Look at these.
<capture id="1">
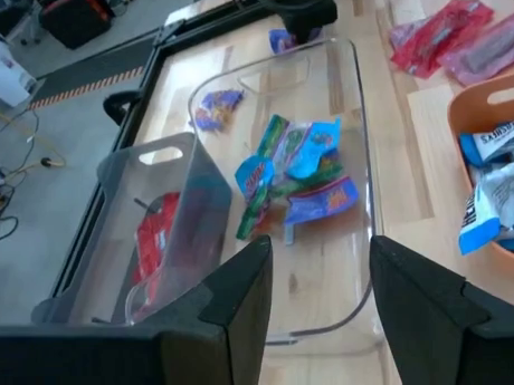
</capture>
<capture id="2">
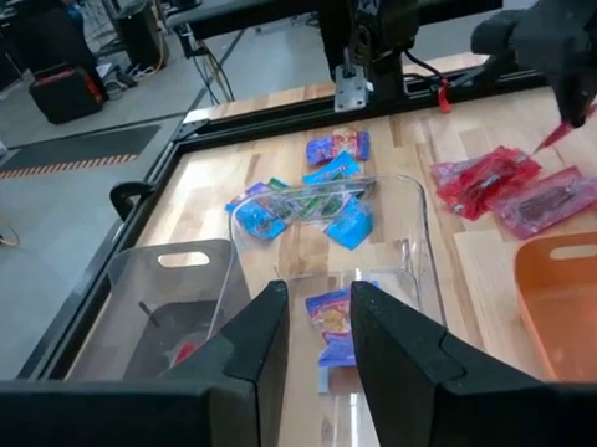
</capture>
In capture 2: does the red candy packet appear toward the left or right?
Right
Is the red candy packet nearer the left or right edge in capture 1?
Right
